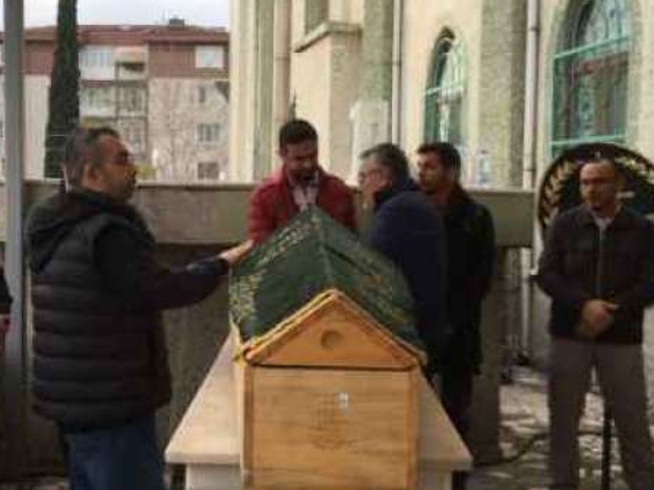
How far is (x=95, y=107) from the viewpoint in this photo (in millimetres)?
65786

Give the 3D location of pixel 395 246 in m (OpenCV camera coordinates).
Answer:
(0.30, 0.01, 4.47)

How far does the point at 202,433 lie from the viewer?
2.43 metres

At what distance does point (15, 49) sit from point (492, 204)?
291 centimetres

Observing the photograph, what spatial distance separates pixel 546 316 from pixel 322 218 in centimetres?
641

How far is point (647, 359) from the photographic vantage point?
24.2 ft

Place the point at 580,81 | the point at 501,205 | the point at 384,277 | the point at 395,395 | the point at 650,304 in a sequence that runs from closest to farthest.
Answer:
the point at 395,395 → the point at 384,277 → the point at 650,304 → the point at 501,205 → the point at 580,81

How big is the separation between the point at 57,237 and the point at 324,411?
144 cm

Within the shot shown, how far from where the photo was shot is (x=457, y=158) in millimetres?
5436

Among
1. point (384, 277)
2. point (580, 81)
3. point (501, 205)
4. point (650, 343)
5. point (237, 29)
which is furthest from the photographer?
point (237, 29)

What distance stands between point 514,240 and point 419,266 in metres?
1.82

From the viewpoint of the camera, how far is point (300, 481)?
2184mm

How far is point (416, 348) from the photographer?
2196 millimetres

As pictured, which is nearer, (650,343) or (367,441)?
(367,441)

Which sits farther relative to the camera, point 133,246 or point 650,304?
point 650,304

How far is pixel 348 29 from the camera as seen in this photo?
16.2 m

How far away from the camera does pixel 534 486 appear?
233 inches

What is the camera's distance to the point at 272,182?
461cm

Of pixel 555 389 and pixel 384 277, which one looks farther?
pixel 555 389

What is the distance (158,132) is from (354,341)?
2091 inches

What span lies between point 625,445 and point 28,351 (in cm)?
329

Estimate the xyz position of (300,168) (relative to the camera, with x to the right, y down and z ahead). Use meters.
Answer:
(-0.12, -0.34, 4.52)

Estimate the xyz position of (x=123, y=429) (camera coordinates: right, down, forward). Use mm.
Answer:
(-666, 604, 3329)
